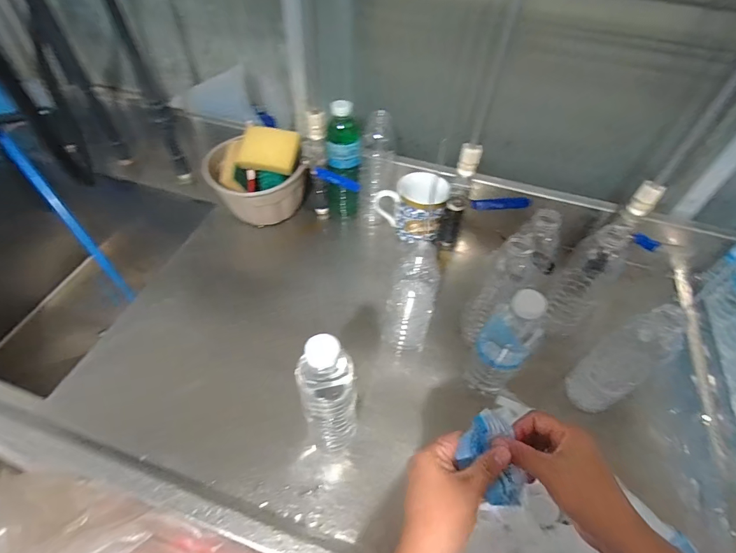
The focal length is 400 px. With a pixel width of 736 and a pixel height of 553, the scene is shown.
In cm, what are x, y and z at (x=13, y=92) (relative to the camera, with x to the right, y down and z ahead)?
(-46.5, -24.0, 51.9)

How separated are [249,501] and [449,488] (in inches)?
10.62

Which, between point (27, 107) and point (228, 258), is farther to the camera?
point (228, 258)

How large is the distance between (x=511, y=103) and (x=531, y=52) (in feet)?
0.33

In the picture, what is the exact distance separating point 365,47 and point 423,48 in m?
0.12

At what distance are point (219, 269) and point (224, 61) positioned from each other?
46.2 centimetres

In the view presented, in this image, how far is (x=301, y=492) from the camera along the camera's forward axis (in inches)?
18.82

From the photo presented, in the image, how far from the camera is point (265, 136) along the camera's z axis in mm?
713

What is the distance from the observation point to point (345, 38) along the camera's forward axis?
27.58 inches

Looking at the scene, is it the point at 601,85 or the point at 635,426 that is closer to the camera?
the point at 635,426

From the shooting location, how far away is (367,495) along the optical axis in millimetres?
479

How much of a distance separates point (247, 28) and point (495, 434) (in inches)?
32.99

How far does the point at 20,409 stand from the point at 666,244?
1.03m

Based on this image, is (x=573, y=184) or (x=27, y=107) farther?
(x=573, y=184)

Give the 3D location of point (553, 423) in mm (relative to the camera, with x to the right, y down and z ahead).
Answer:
(173, 137, 369)

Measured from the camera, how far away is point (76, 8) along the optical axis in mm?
880

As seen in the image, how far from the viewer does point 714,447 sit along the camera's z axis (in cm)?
51.8

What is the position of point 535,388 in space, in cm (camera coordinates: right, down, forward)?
(24.4, 16.4, 57.8)

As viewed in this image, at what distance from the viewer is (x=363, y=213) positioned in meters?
0.76

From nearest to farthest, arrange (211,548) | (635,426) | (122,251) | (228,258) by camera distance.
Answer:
(635,426) < (211,548) < (228,258) < (122,251)

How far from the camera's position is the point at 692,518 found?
1.529 feet

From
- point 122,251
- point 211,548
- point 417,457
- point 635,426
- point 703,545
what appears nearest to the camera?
point 417,457

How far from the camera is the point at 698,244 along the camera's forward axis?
26.20 inches
